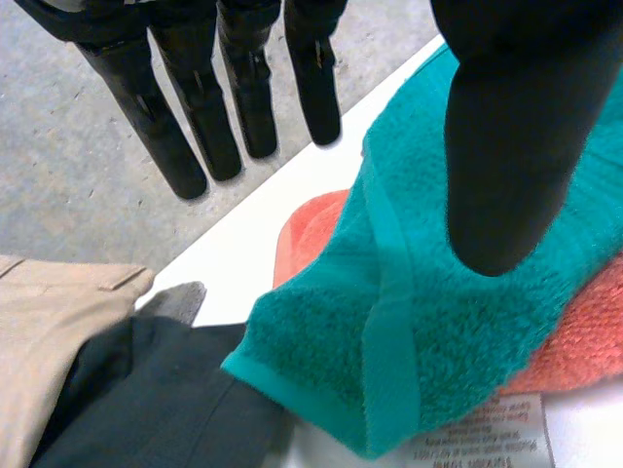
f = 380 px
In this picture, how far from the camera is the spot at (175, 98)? 56.8 centimeters
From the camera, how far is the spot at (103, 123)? 53.1 centimeters
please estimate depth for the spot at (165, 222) 58.8 centimeters
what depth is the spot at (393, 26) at 72.0 centimeters
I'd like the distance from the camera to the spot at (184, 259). 55.5 centimeters
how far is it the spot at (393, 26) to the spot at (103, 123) 54.1 centimeters
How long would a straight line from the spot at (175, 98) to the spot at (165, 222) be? 18.7 centimeters
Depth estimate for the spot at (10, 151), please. 48.8 centimeters
